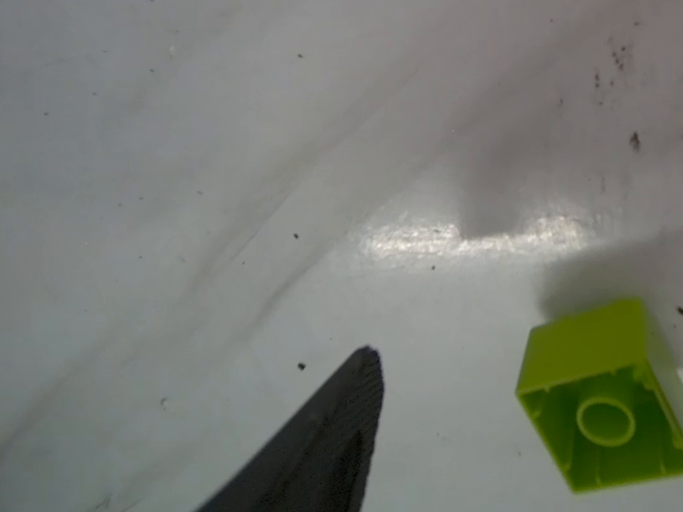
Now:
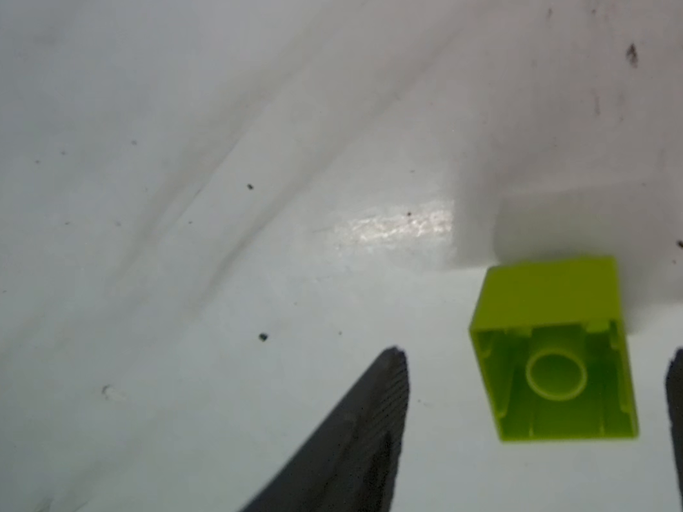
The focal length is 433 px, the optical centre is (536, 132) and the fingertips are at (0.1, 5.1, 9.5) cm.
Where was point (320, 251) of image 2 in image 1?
[355, 294]
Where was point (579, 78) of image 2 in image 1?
[587, 160]
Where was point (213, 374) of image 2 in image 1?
[256, 395]
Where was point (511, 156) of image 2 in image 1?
[526, 223]
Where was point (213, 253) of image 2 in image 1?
[261, 290]
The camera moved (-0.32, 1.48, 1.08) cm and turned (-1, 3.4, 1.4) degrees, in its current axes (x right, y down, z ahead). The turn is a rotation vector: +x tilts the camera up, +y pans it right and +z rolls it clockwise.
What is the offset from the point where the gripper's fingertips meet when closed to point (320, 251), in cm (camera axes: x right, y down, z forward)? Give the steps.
Match in image 1: (355, 294)
Lens distortion: small
Without the rotation = (355, 294) rotated by (1, -3.4, -1.4) degrees = (329, 294)
Shift in y = 294 - 251 = 43 px
Pixels from centre = 294 - 132 = 162 px
Depth = (focal length * move down - pixels from centre * move ahead) / shift = (433 * 1.48 - 162 * 1.08) / 43 = (640.84 - 174.96) / 43 = 465.88 / 43 = 10.8 cm
Right of the camera: about -5.4 cm
Down from the camera: about 2.8 cm
Offset = (right, down, depth) - fingertips = (-5.4, 2.8, 10.8) - (0.1, 5.1, 9.5) = (-5.5, -2.3, 1.3) cm
Would the fingertips close on that exact spot? no
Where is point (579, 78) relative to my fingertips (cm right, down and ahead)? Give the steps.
Match in image 1: (587, 160)
Lens distortion: small, but non-square pixels can throw off triangulation
Estimated depth: about 9.4 cm
Right of the camera = (x - centre x) * depth / focal length = (579 - 536) * 9.4 / 433 = 0.9 cm
Down from the camera = (y - centre y) * depth / focal length = (78 - 132) * 9.4 / 433 = -1.2 cm
Offset = (right, down, depth) - fingertips = (0.9, -1.2, 9.4) - (0.1, 5.1, 9.5) = (0.8, -6.3, -0.1) cm
Would the fingertips close on that exact spot? no
